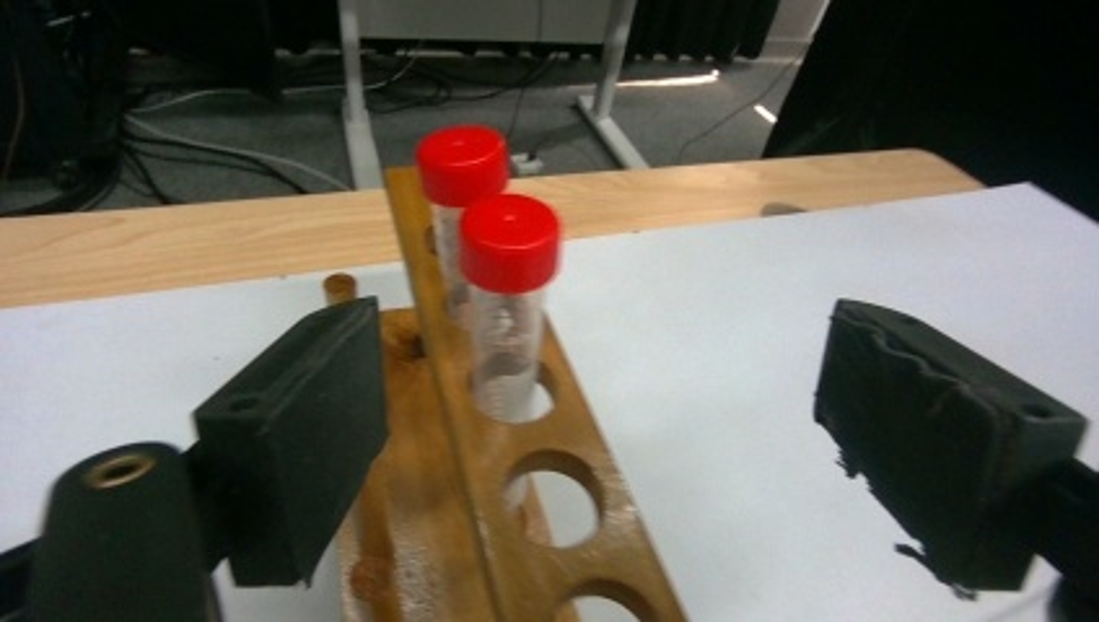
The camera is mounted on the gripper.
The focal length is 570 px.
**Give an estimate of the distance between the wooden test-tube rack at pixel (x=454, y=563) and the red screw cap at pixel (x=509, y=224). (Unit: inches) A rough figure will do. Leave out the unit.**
5

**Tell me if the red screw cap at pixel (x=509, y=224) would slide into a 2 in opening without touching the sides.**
yes

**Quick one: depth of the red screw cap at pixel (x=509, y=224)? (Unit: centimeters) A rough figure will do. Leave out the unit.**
11

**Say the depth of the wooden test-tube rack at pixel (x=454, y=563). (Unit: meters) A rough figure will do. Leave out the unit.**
0.18

